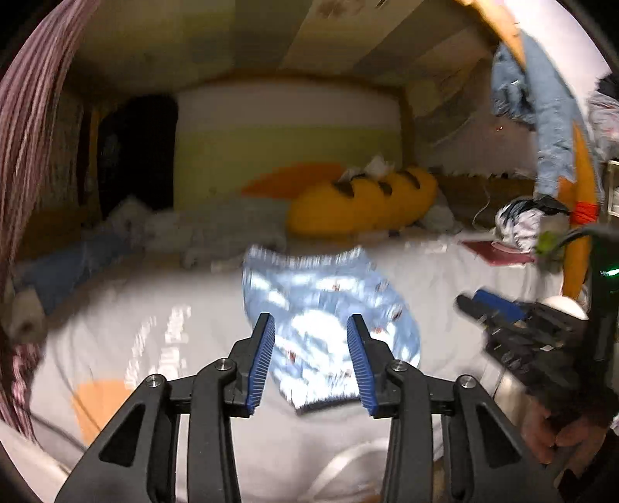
3D distance between the spot at <393, 401> and the spot at <281, 190> - 45.5 inches
proximity winner the spot at <337, 313> vs the spot at <340, 384> - the spot at <340, 384>
distance the spot at <337, 313> to the spot at <433, 199> - 34.4 inches
the spot at <349, 85> range from camera - 48.4 inches
more remote of the spot at <212, 331> and the spot at <433, 199> - the spot at <433, 199>
Euclidean distance the spot at <340, 384> to the spot at <349, 85> - 63.9 inches
the spot at <393, 401> vs the spot at <281, 190> nearer - the spot at <393, 401>
